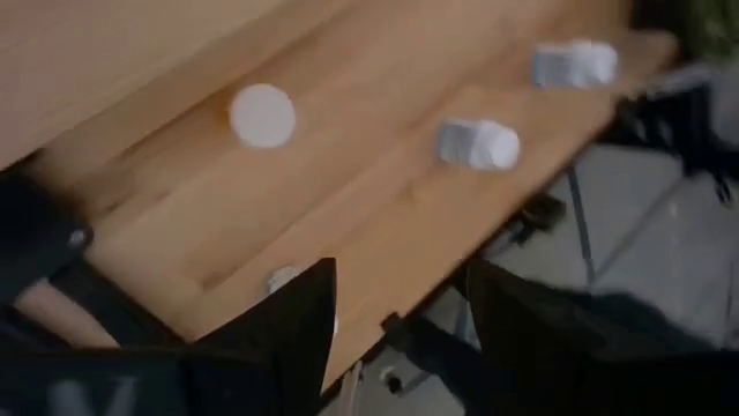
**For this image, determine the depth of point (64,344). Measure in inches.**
11 inches.

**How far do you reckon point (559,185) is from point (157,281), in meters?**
0.55 meters.

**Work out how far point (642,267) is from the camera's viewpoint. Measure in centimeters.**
265 centimeters.

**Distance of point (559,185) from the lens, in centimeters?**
57 centimeters.

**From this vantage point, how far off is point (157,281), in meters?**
0.32 meters.

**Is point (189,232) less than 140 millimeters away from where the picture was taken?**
No.

